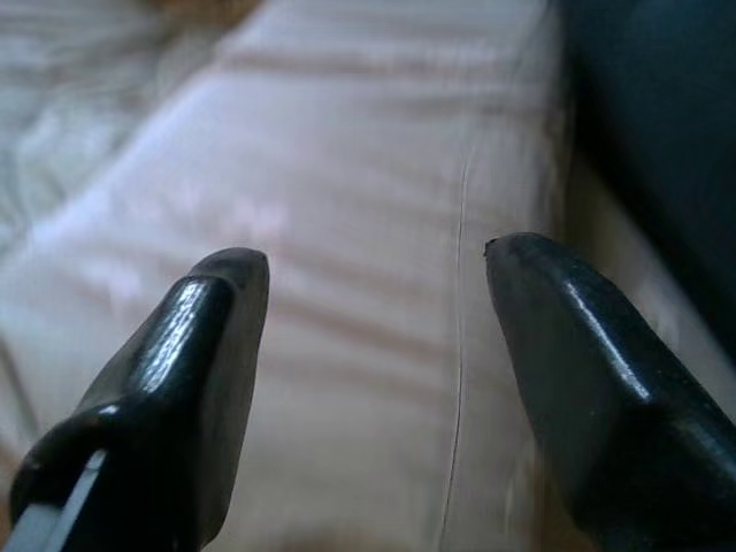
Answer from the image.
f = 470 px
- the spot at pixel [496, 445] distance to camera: 20 centimetres
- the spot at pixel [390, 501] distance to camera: 18 centimetres
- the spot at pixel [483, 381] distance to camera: 22 centimetres
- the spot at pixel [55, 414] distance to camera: 20 centimetres
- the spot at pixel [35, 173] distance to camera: 49 centimetres
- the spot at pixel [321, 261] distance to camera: 27 centimetres
